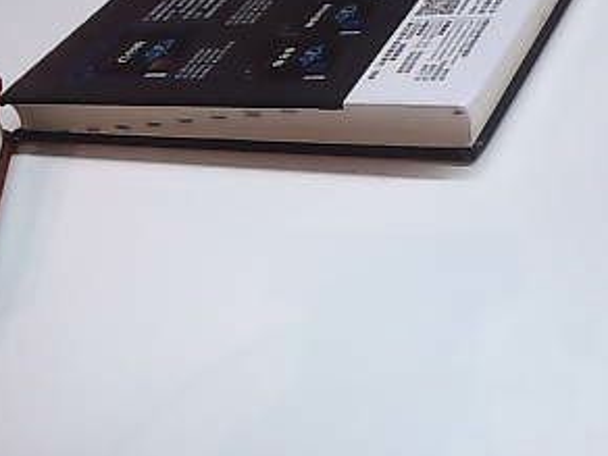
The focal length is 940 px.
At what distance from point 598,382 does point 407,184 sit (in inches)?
4.75

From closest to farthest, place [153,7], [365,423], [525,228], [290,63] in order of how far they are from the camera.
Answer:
[365,423] < [525,228] < [290,63] < [153,7]

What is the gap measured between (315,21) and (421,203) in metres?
0.126

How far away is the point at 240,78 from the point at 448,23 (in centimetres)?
8.9

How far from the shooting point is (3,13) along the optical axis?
0.631m

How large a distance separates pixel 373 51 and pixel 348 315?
0.442 ft

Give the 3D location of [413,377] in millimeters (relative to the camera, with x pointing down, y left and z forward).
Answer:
(44, -32, 276)

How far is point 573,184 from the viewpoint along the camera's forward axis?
1.081 feet

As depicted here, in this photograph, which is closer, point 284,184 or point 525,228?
point 525,228

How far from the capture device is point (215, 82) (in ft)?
1.351

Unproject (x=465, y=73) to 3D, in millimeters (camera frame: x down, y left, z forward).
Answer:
(-58, -60, 363)

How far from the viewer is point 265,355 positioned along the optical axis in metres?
0.300

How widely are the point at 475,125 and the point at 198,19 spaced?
0.575 ft

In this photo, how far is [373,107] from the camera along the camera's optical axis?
14.29 inches

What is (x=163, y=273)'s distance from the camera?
1.148 feet

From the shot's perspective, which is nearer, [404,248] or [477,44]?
[404,248]

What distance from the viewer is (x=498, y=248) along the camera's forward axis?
0.312 meters

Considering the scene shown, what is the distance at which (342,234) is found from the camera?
0.341m

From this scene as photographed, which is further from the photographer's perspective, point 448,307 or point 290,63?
point 290,63

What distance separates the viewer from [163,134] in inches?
16.68

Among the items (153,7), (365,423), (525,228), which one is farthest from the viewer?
(153,7)

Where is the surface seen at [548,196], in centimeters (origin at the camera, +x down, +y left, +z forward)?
(-1.0, -8.3, 32.8)

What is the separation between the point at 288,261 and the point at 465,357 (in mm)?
83
